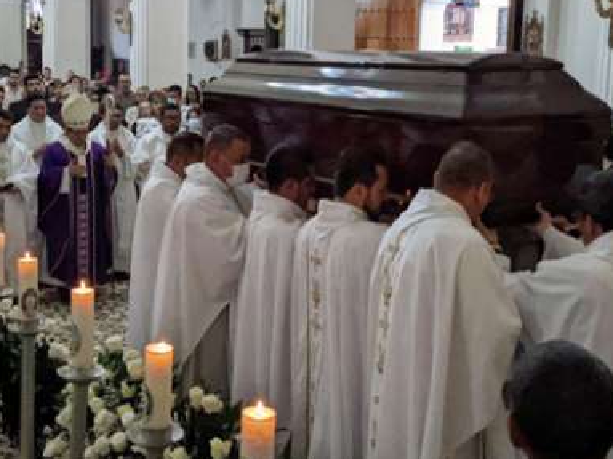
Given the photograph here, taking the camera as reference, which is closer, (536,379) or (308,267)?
(536,379)

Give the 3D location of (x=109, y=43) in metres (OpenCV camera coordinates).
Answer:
(-4.88, -4.60, 21.55)

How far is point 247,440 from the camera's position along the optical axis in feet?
5.31

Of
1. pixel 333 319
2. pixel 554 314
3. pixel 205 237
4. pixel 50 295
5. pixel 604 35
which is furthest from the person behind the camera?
pixel 50 295

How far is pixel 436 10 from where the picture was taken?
57.5 feet

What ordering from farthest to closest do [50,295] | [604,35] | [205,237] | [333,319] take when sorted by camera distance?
1. [50,295]
2. [604,35]
3. [205,237]
4. [333,319]

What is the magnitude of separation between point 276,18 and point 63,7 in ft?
25.8

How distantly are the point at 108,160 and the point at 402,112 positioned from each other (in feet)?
14.3

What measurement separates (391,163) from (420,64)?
0.40 m

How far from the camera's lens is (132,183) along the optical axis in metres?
7.67

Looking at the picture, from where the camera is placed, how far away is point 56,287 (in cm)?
718

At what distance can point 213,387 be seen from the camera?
4153 mm

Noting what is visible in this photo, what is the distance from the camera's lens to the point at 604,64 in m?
6.10

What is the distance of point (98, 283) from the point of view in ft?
24.0

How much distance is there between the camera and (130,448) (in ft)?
11.1

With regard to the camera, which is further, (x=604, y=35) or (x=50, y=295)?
(x=50, y=295)

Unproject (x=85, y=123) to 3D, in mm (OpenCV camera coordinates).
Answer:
(-1695, -810, 6694)

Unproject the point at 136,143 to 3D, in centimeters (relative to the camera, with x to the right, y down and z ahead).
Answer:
(-158, -81, 816)

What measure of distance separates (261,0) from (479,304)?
16.0 meters

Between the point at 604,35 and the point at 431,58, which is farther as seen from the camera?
the point at 604,35

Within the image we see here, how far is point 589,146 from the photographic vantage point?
11.1 feet

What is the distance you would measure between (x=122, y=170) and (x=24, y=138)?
85 centimetres

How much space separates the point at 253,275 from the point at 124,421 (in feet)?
2.74
